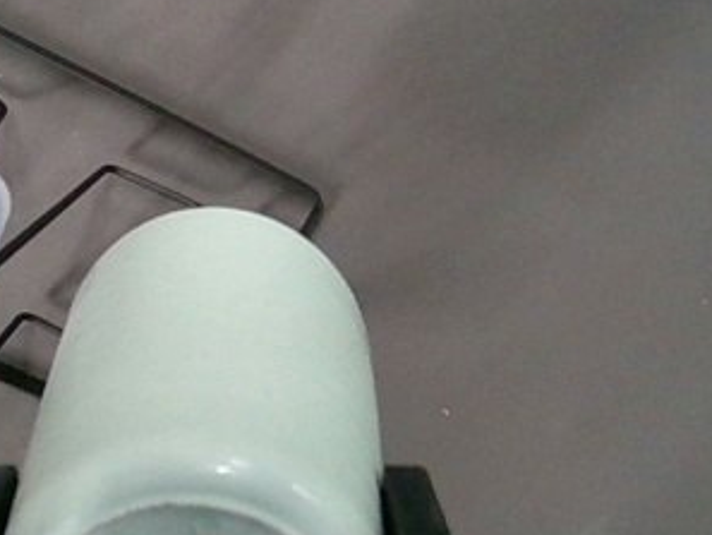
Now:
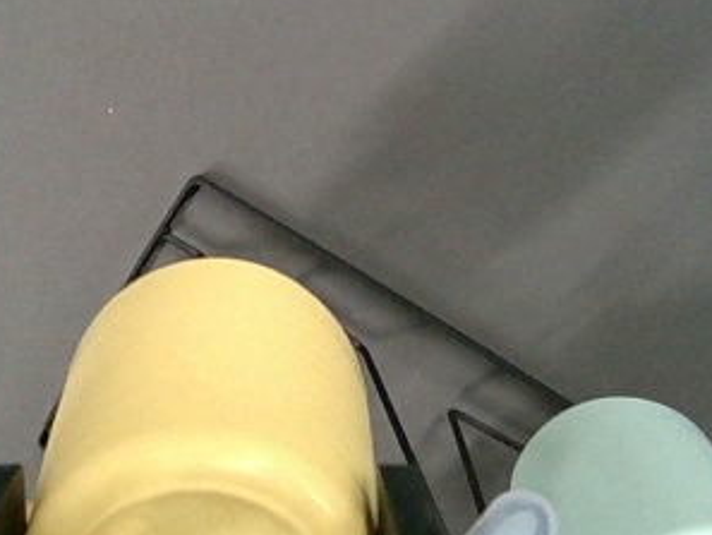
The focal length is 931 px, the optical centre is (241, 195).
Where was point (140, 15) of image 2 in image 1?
out of view
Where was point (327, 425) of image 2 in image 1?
moved
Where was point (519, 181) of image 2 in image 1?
out of view
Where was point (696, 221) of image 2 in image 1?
out of view
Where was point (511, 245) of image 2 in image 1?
out of view
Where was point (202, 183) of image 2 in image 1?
out of view
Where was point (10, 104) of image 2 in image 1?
out of view
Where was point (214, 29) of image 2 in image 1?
out of view
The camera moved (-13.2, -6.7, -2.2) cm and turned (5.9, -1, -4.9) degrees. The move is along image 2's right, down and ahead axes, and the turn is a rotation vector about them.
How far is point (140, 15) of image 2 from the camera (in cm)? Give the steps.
In image 1: out of view, so can't triangulate
Depth ≈ 36.2 cm
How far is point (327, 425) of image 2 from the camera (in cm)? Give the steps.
In image 1: it moved, so can't triangulate
Depth ≈ 15.9 cm
